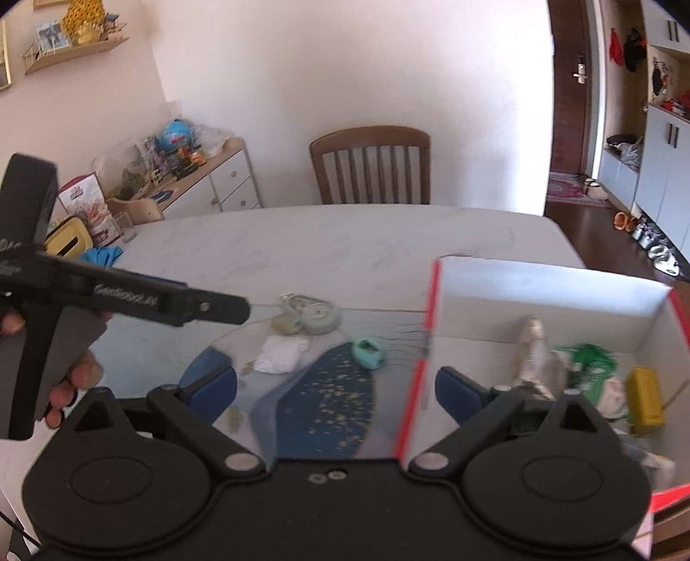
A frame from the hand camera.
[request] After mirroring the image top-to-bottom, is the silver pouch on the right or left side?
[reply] right
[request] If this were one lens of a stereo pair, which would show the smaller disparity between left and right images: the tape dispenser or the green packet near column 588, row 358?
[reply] the tape dispenser
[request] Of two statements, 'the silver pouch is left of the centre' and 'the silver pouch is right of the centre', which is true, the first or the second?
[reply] the second
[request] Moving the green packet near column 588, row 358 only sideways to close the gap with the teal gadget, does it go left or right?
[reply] left
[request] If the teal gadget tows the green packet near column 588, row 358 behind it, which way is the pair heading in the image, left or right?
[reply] left
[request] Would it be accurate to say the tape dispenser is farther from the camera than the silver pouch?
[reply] yes
